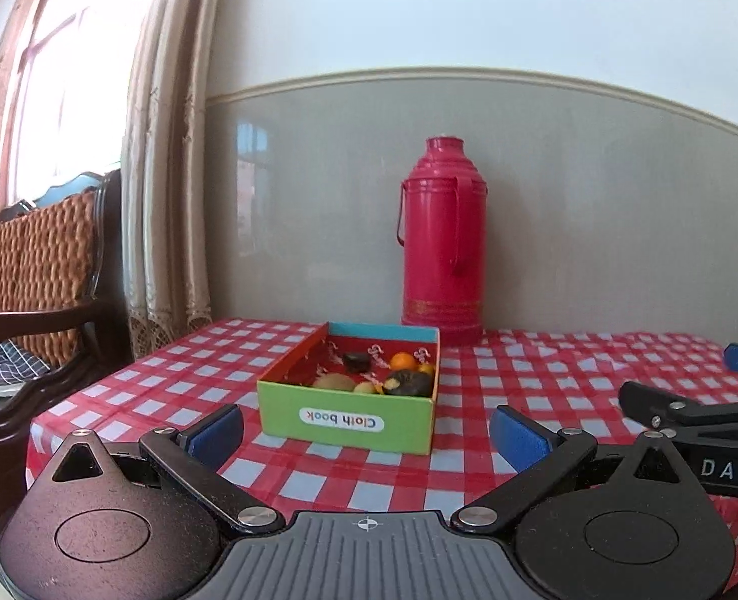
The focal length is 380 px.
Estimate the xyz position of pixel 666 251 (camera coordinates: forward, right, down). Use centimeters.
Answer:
(62.7, 64.9, -11.5)

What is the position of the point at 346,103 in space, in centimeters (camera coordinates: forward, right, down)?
(71.7, -4.7, -41.6)

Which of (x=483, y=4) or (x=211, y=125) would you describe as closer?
(x=483, y=4)

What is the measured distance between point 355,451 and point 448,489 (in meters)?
0.092

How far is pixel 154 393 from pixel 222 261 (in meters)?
0.478

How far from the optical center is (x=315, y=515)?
0.197 feet

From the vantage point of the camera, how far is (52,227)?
0.766 m

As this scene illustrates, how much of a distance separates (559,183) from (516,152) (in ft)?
0.350

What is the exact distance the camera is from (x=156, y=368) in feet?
1.584

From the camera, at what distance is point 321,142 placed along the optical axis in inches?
29.18

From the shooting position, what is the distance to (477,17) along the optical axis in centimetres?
63.1

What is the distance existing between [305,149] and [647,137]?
757 millimetres

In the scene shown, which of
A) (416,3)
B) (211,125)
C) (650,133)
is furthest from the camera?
(211,125)

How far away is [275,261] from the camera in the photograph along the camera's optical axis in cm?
80.3

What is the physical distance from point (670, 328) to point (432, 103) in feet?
2.363

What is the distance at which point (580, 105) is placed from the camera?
0.618 m

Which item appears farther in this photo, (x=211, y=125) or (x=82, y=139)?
(x=82, y=139)

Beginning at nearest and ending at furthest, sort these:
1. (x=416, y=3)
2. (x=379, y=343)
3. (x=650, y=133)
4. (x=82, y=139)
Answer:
(x=379, y=343) < (x=650, y=133) < (x=416, y=3) < (x=82, y=139)

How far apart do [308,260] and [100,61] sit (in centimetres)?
118.9

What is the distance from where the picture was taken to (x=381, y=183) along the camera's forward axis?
733mm

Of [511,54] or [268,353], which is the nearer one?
[268,353]

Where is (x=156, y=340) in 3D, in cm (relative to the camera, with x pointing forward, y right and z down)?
(71.5, -45.9, 8.3)

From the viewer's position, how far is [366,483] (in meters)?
0.270
